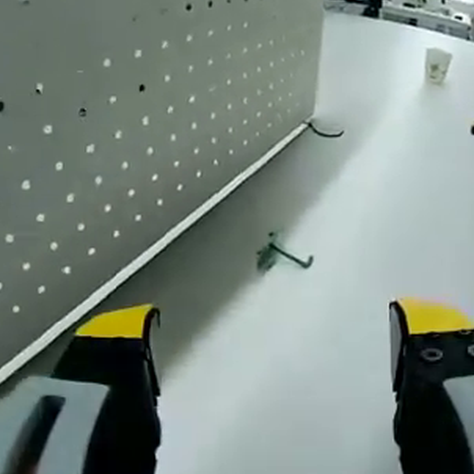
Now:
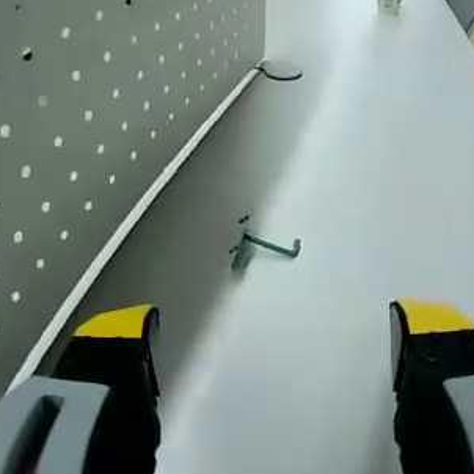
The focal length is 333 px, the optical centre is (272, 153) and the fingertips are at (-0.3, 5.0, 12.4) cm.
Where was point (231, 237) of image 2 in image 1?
[260, 248]
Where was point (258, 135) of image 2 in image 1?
[295, 178]
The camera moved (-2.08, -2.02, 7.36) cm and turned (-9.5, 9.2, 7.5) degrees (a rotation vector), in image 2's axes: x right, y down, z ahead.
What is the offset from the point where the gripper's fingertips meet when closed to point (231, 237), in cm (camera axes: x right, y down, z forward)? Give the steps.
Same point in image 1: (260, 248)
Lens distortion: small
Without the rotation = (260, 248) rotated by (9.5, -9.2, -7.5) degrees = (216, 196)
Shift in y = 196 - 237 = -41 px
Pixels from centre = 196 - 153 = 43 px
Depth = (focal length * move down - pixels from centre * move ahead) / shift = (333 * (-2.02) - 43 * 7.36) / (-41) = (-672.66 - 316.48) / (-41) = -989.14 / (-41) = 24.1 cm
Right of the camera = (x - centre x) * depth / focal length = (231 - 272) * 24.1 / 333 = -3.0 cm
Down from the camera = (y - centre y) * depth / focal length = (237 - 153) * 24.1 / 333 = 6.1 cm
Offset = (right, down, depth) - fingertips = (-3.0, 6.1, 24.1) - (-0.3, 5.0, 12.4) = (-2.7, 1.1, 11.7) cm
Between the fingers? no
